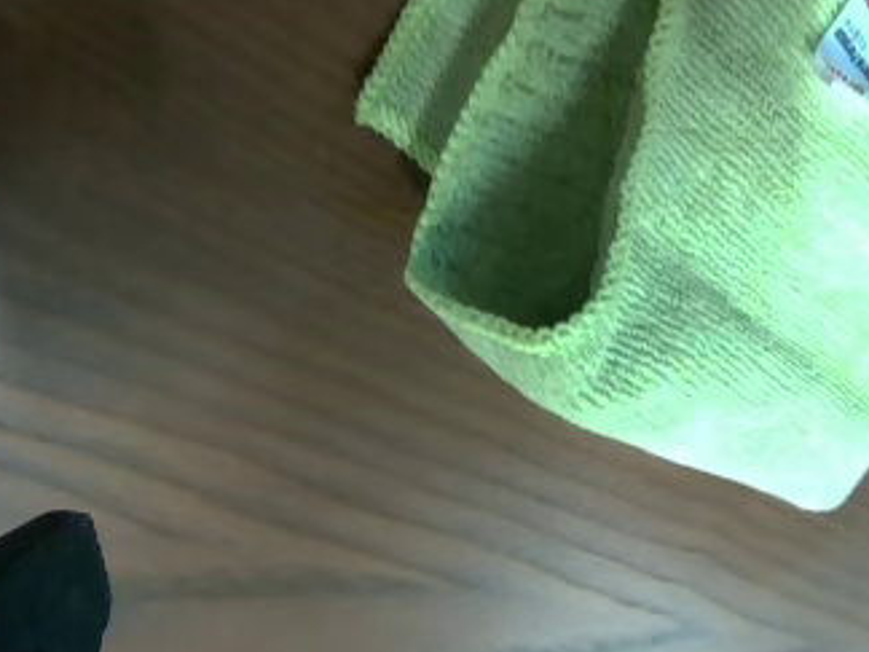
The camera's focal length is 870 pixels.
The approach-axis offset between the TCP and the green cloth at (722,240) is 7.8 cm.
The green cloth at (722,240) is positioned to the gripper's right.
